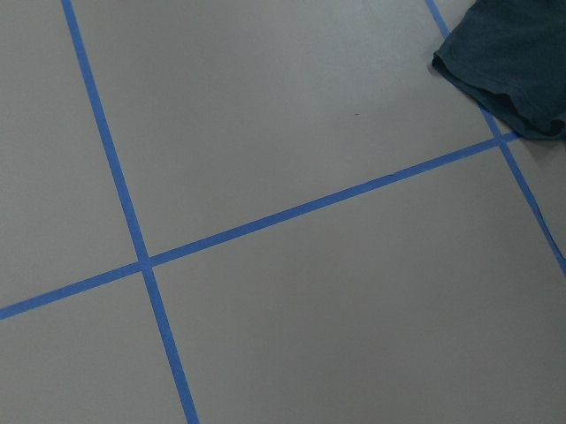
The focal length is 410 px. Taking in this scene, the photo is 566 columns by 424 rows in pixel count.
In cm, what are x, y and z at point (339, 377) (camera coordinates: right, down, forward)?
(5.3, 15.6, 39.2)

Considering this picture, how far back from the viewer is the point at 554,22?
492 mm

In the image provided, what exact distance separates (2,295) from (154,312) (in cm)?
14.1

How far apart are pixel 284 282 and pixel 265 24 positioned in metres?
0.292

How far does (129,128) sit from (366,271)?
0.286 m

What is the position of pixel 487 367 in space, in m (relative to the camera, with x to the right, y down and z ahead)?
(0.202, 0.152, 0.405)

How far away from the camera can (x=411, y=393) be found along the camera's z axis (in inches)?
15.51

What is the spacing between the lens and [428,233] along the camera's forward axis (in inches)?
16.93

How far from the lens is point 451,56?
0.473 meters

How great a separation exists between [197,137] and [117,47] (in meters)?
0.137

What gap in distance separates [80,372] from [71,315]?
52 millimetres

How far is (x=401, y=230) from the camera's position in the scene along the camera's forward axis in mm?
428

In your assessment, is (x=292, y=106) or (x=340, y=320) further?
(x=292, y=106)

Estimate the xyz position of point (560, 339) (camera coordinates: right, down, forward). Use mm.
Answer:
(282, 128, 417)

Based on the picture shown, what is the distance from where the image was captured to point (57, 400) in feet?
1.204

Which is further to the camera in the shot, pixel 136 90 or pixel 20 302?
pixel 136 90

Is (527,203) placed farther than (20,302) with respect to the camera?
Yes

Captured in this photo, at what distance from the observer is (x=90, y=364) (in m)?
0.376

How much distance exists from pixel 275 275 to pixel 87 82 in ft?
0.932

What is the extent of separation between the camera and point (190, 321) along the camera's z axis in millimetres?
391

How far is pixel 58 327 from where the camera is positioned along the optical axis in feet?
1.248
